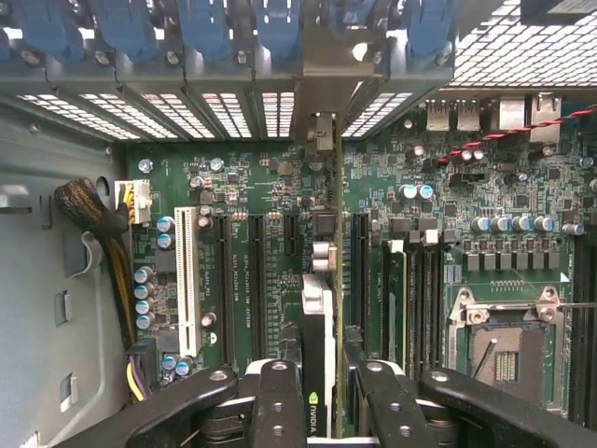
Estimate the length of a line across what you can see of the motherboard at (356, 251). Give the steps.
Actual size ≈ 27.7 cm
Edges: (131, 235), (573, 268)
Apparent size = √((573 - 131)² + (268 - 235)²) = 443 px
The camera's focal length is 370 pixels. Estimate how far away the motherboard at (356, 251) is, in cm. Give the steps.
Depth = focal length × actual size / apparent size = 370 × 27.7 / 443 = 23.1 cm
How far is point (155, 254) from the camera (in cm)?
21.5
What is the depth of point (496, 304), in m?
0.23
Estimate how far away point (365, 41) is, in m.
0.11
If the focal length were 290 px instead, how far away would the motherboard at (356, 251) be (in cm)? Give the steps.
Depth = focal length × actual size / apparent size = 290 × 27.7 / 443 = 18.1 cm
